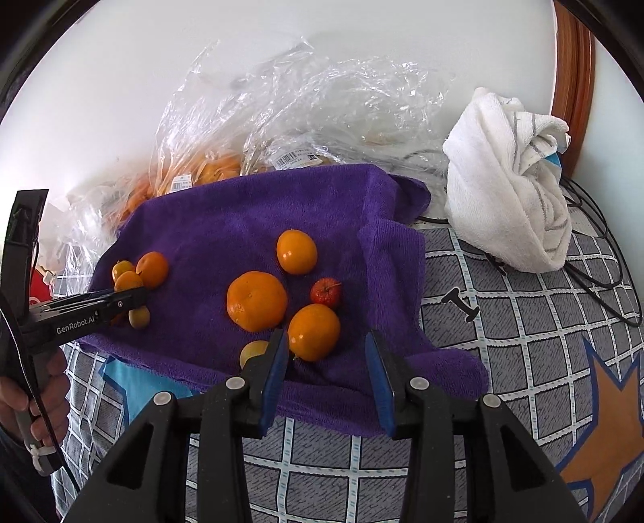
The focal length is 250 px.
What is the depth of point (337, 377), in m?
0.13
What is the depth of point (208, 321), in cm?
18.6
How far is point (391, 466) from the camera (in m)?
0.11
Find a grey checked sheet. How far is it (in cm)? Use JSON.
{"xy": [523, 342], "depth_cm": 13.3}
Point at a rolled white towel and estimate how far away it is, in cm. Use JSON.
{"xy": [511, 181], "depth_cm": 13.7}
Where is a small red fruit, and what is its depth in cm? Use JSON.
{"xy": [325, 292], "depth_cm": 16.8}
